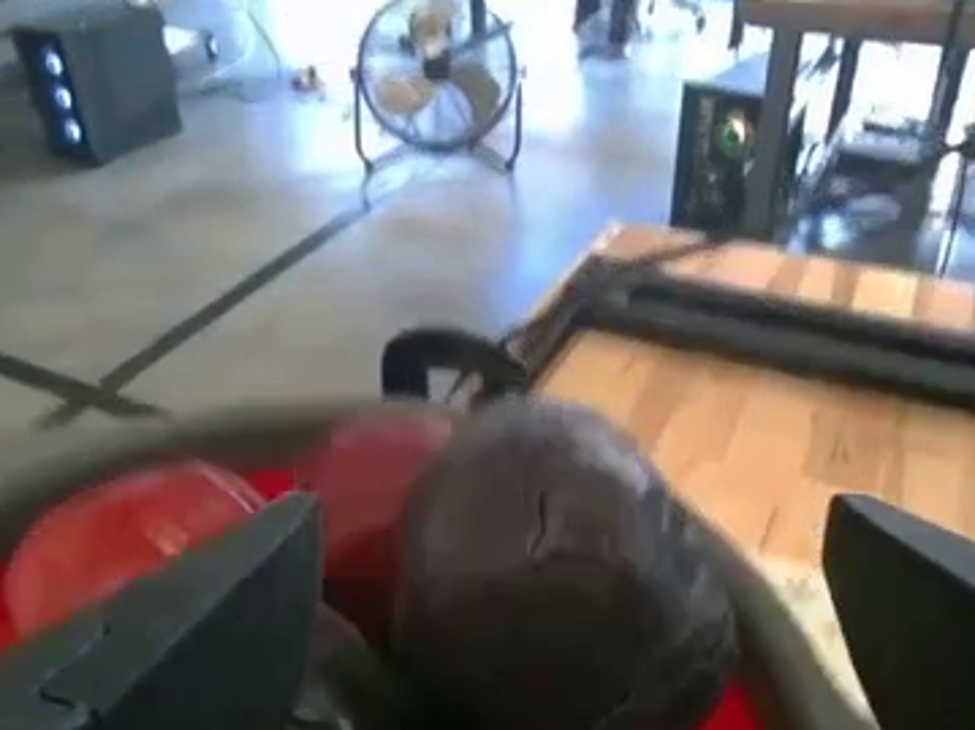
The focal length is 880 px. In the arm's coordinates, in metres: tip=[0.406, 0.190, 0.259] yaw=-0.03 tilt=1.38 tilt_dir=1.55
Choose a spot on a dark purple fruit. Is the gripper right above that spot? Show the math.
Dark purple fruit: pixel (560, 595)
Spot straight below the gripper: (590, 689)
Gap right in the picture ≈ -0.003 m
Gap up in the picture ≈ 0.008 m
Picture right, in the arm's axes = (cos(yaw), sin(yaw)) = (cos(-0.03), sin(-0.03)) = (1.000, -0.030)
Picture up, in the arm's axes = (-sin(yaw), cos(yaw)) = (0.030, 1.000)
Move = gap right × picture right + gap up × picture up = -0.003 × (1.000, -0.030) + 0.008 × (0.030, 1.000) = (-0.003, 0.008) m
New position = tip + move = (0.406, 0.190) + (-0.003, 0.008) = (0.403, 0.198) m
Distance to move = √((-0.003)² + 0.008²) = 0.009 m
Lined up (within 0.02 m)? 0.009 < 0.02, so yes
